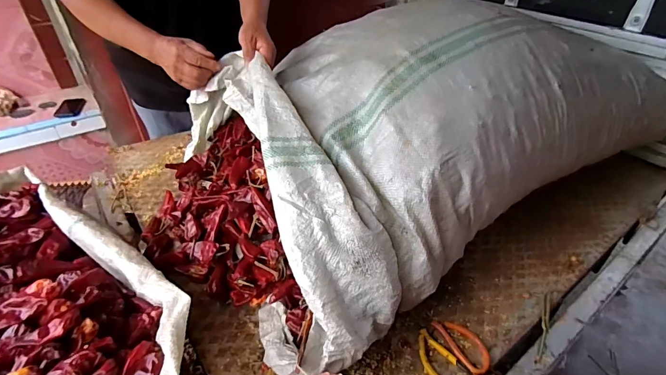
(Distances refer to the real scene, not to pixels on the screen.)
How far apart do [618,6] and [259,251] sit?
3.171ft

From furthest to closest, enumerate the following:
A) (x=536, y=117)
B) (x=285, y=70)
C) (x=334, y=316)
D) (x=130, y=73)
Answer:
(x=130, y=73) > (x=285, y=70) > (x=536, y=117) > (x=334, y=316)

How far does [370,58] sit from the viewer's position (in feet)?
2.102

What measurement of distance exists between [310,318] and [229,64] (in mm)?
513

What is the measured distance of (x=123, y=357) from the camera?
42.8cm

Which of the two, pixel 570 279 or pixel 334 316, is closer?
pixel 334 316

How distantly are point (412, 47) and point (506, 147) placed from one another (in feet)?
0.771

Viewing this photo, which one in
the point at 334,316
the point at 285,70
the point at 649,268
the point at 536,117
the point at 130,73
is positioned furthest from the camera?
the point at 649,268

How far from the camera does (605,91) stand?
0.673 m

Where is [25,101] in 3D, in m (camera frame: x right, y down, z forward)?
(-1.190, -0.336, 1.468)

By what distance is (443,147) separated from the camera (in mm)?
539

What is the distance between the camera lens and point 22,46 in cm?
138.6

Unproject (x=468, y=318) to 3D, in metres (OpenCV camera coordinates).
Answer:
(0.221, 0.212, 0.568)

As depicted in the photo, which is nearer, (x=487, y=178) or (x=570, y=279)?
(x=487, y=178)

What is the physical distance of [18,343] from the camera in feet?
1.389

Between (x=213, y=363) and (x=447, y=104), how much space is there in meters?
0.512

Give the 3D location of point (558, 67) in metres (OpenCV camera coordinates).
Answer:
(0.411, -0.218, 0.635)

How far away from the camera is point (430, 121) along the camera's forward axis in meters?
0.553

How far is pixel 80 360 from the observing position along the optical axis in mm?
397

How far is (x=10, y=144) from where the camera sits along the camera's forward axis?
4.195 ft

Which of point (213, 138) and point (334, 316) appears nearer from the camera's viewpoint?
point (334, 316)

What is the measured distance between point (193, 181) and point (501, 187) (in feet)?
1.879

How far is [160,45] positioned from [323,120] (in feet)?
1.140
